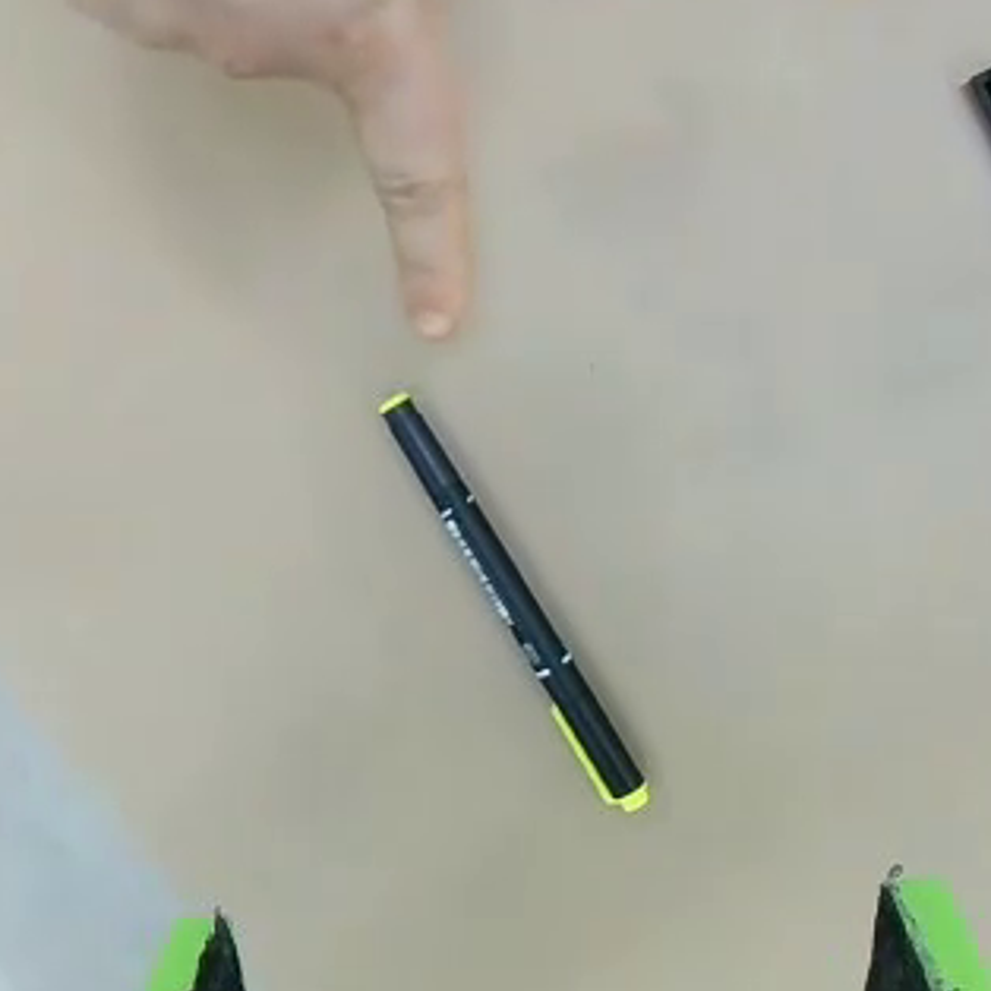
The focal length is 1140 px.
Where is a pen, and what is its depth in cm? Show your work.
Location: (575, 708)
Opposite edges: (390, 399), (636, 810)
Size in pixels = √((636 − 390)² + (810 − 399)²) = 479 px
Physical size ≈ 13.5 cm
Depth = focal length × physical size / size in pixels = 1140 × 13.5 / 479 = 32.1 cm
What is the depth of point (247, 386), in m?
0.319
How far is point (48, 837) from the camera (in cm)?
132.1
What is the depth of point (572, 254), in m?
0.304
